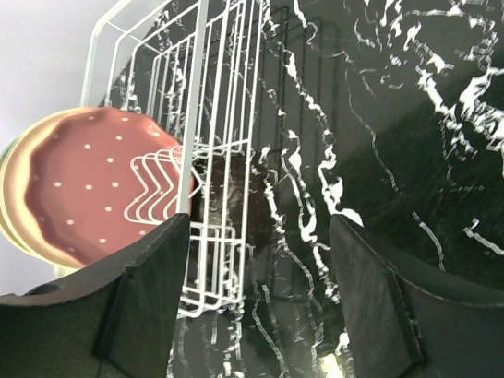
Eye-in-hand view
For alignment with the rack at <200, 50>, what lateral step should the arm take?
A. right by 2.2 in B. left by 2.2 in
B.

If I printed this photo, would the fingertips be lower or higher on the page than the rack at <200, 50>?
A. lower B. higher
A.

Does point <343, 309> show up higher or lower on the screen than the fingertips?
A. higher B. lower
B.

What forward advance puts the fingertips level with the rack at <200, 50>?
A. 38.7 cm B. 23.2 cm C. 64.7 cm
B.

